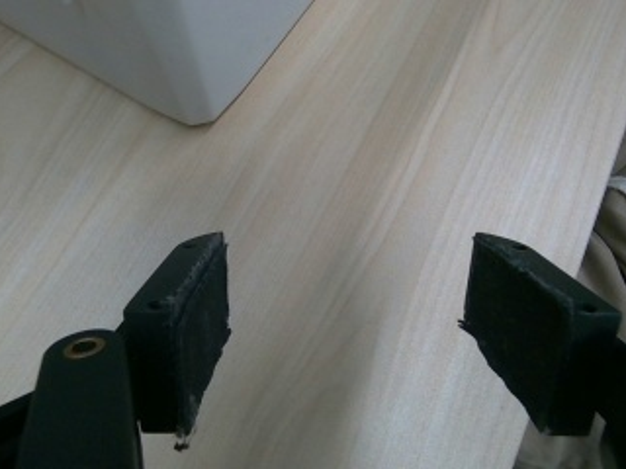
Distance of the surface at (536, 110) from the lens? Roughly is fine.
approximately 20 centimeters

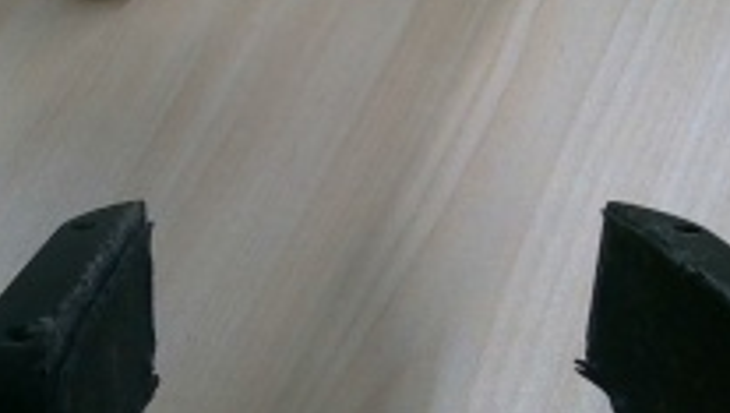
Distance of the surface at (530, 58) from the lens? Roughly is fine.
approximately 19 centimeters

